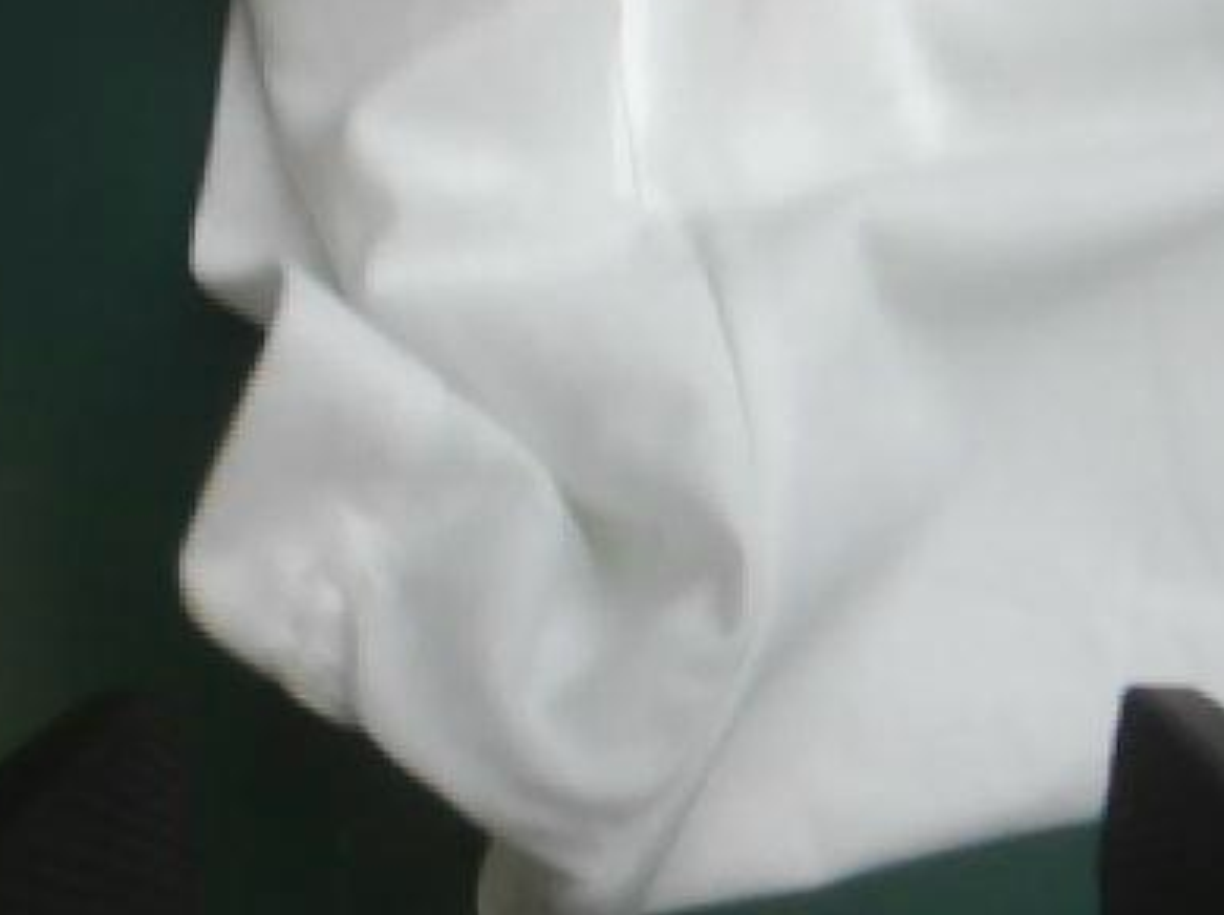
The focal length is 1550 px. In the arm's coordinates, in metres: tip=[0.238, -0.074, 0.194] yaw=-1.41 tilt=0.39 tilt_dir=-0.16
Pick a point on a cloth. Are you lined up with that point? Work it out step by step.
Cloth: at (914, 231)
Going straight down, the gripper lands at: (584, 646)
Gap right in the image ≈ 0.051 m
Gap up in the image ≈ 0.054 m
Image right, in the arm's axes = (cos(yaw), sin(yaw)) = (cos(-1.41), sin(-1.41)) = (0.160, -0.987)
Image up, in the arm's axes = (-sin(yaw), cos(yaw)) = (0.987, 0.160)
Move = gap right × image right + gap up × image up = 0.051 × (0.160, -0.987) + 0.054 × (0.987, 0.160) = (0.061, -0.042) m
Goal = tip + move = (0.238, -0.074) + (0.061, -0.042) = (0.299, -0.116) m
Length of the move = √(0.061² + (-0.042)²) = 0.074 m
Lined up (within 0.02 m)? 0.074 ≥ 0.02, so no
